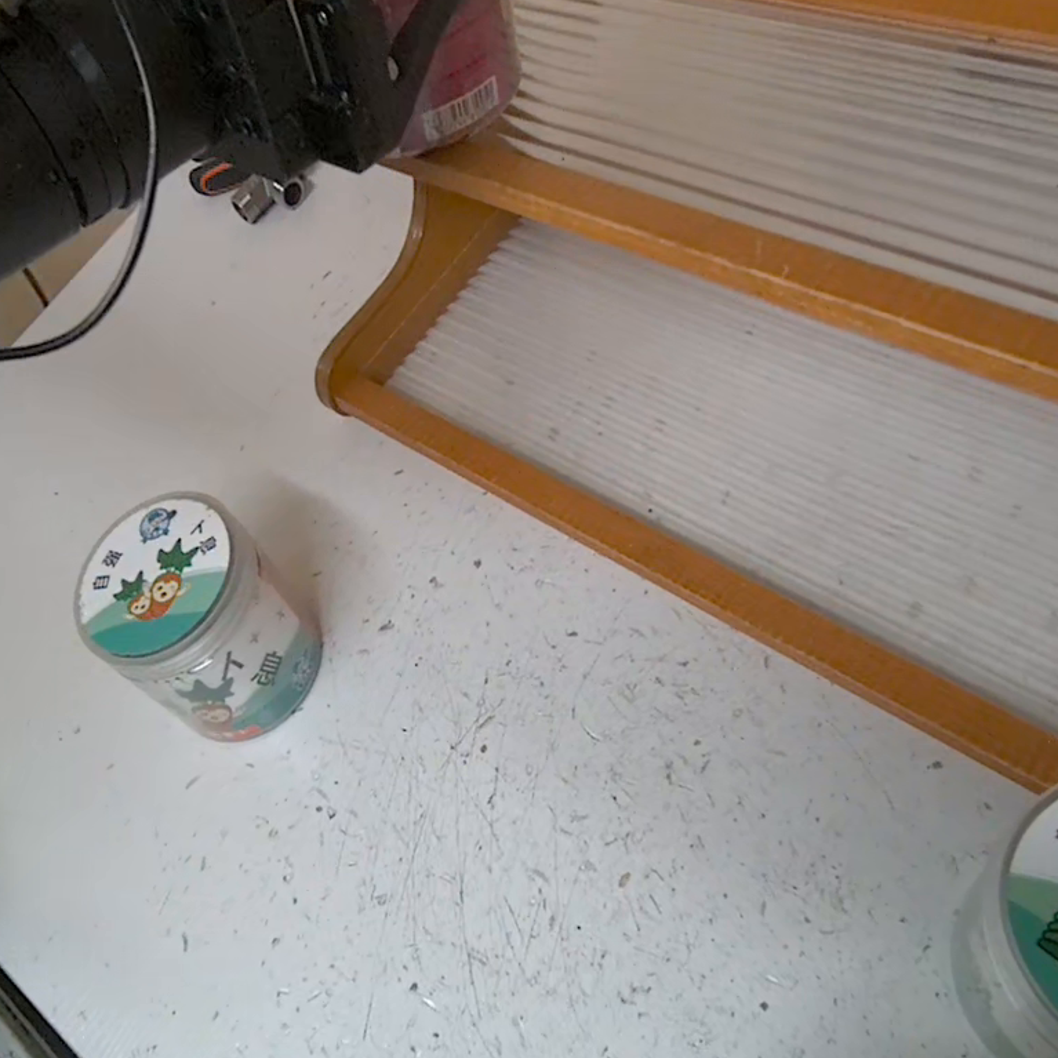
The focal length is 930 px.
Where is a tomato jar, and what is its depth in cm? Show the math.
Pixel: (192, 622)
Edge pixels: (108, 530), (291, 713)
Span in the image = sqrt((291 - 108)^2 + (713 - 530)^2) = 259 px
True span ≈ 11.6 cm
Depth = focal length * true span / span in the image = 930 * 11.6 / 259 = 41.7 cm
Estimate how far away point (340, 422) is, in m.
0.543
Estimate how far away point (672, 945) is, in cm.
36.8
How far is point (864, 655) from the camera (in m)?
0.390
